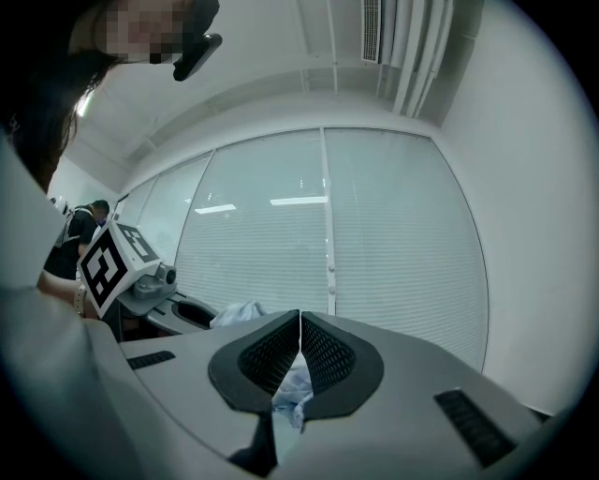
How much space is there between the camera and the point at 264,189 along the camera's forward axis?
0.886 m

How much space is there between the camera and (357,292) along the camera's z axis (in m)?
0.615

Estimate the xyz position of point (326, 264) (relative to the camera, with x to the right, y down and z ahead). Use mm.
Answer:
(127, 124, 682)

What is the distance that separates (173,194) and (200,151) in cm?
57.4

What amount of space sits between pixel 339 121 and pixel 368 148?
442mm

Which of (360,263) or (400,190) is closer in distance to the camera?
(360,263)

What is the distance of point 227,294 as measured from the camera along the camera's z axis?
69.5cm

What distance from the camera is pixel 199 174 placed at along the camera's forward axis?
3.538ft

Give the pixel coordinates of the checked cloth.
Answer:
(292, 388)

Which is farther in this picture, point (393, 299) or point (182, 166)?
point (182, 166)

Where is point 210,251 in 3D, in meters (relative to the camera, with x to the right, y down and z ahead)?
(-0.563, 0.075, 0.796)

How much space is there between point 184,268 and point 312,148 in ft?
4.094

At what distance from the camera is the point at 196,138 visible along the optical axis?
1.395 meters

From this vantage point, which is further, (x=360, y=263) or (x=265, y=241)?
(x=265, y=241)

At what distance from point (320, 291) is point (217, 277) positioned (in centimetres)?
58.0

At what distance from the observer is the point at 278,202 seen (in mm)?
839

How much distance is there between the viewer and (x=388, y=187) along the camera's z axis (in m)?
0.769

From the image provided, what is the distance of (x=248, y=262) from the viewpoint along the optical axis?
74.1cm
